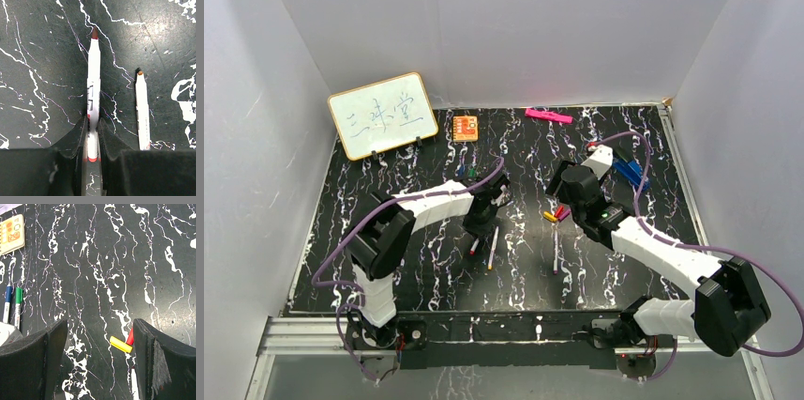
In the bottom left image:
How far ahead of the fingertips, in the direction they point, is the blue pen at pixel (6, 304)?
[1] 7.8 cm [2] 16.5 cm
[2] 16.5 cm
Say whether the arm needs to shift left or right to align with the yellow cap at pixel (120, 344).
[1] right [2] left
[1] right
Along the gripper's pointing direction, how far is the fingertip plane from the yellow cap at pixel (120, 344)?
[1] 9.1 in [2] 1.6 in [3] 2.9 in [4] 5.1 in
[2] 1.6 in
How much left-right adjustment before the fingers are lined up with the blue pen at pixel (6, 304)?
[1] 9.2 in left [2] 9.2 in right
[1] 9.2 in left
